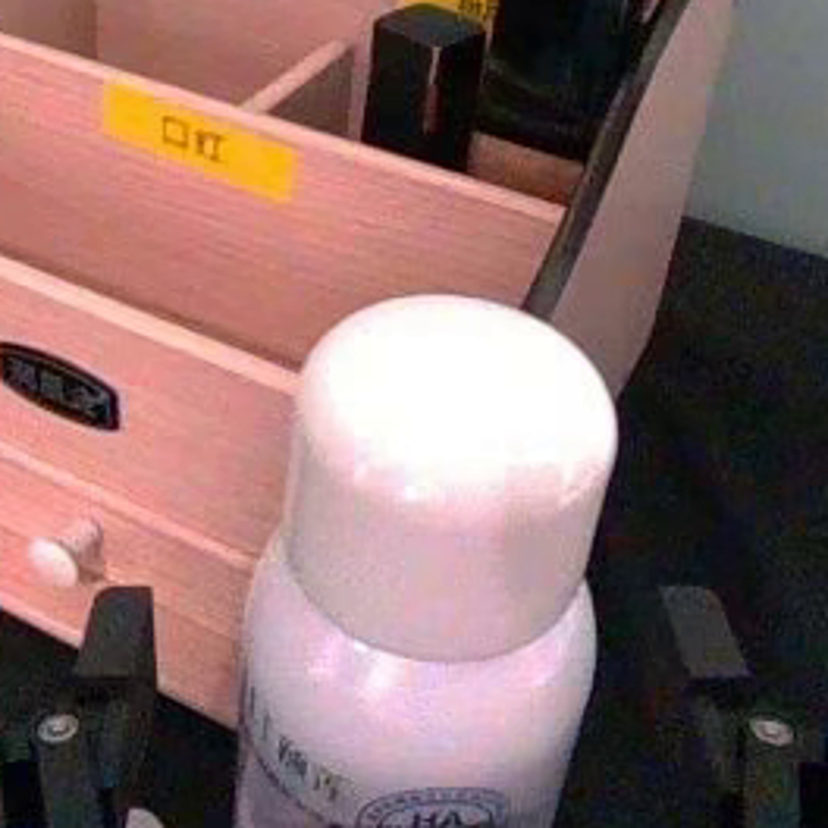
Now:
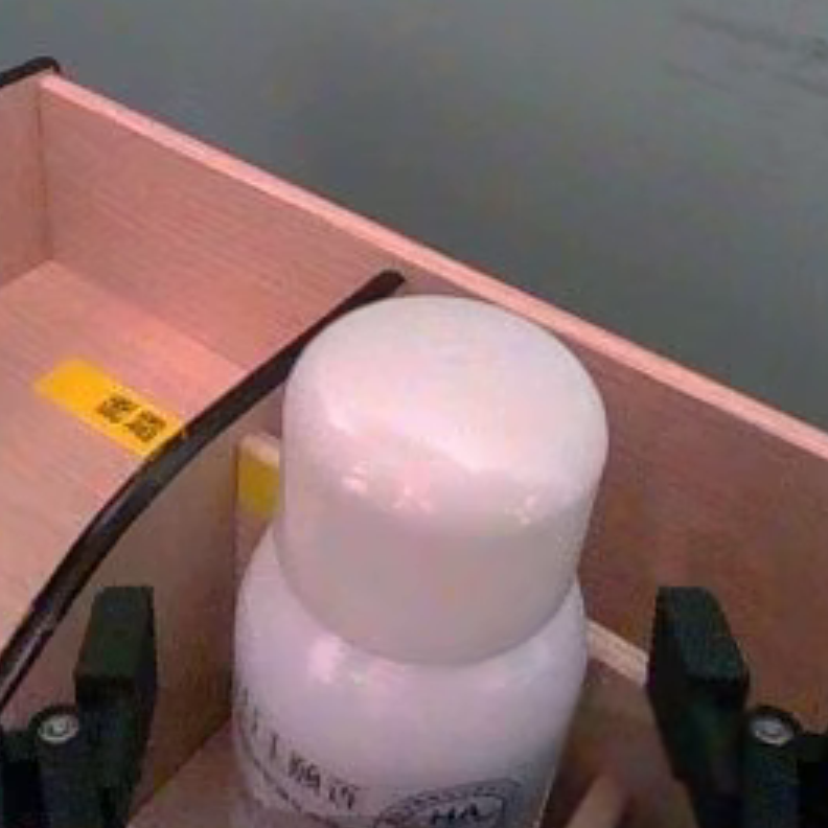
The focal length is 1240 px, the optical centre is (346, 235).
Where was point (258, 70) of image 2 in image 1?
out of view
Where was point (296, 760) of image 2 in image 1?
moved
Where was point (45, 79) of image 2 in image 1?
out of view
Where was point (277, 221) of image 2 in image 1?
out of view
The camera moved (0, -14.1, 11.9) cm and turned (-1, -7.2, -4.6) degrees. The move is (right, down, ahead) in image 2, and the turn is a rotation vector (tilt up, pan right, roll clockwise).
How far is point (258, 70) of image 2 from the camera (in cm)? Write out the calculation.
In image 1: out of view, so can't triangulate
Estimated depth ~ 38.4 cm
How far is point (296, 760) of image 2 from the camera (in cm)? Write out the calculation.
In image 1: it moved, so can't triangulate
Estimated depth ~ 14.4 cm
